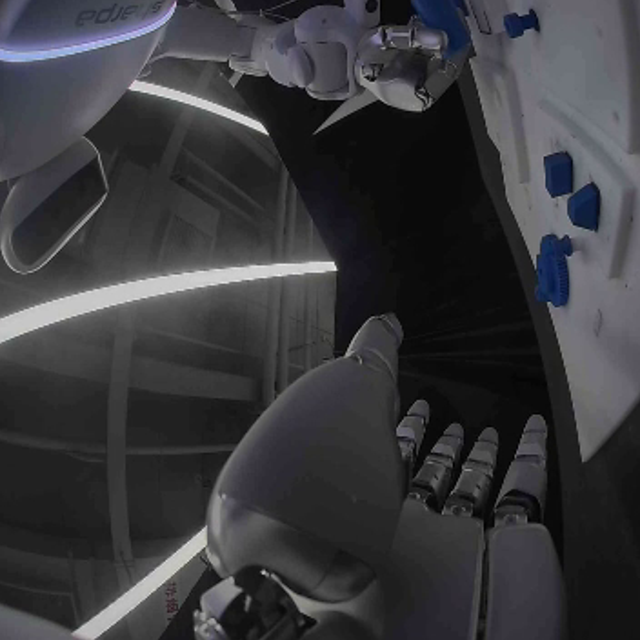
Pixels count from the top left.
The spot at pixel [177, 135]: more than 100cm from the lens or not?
yes
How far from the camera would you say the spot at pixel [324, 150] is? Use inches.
52.9
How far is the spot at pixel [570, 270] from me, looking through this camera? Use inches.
4.8
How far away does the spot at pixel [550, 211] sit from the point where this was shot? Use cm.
14.0
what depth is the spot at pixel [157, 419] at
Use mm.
1986
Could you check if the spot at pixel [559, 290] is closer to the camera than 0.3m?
yes
